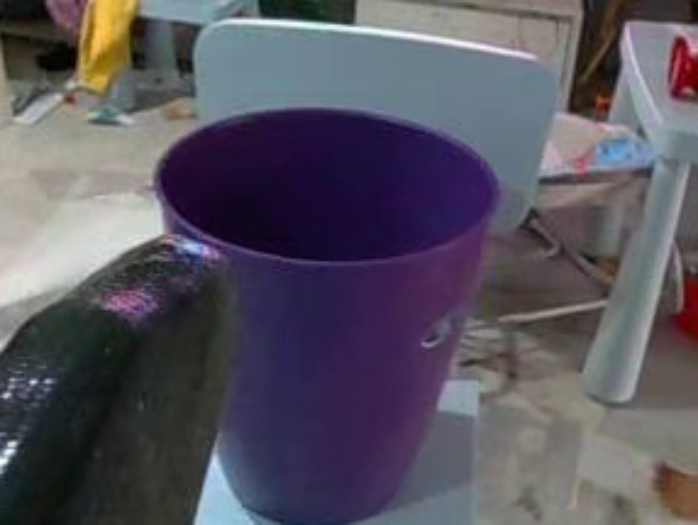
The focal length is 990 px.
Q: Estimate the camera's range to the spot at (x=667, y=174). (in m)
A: I'd say 1.252 metres.
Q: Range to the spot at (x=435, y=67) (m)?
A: Close to 0.931 metres.
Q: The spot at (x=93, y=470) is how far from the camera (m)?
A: About 0.068 metres from the camera.
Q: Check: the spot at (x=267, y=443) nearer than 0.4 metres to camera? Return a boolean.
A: false
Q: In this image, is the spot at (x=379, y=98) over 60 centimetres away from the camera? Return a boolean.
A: true
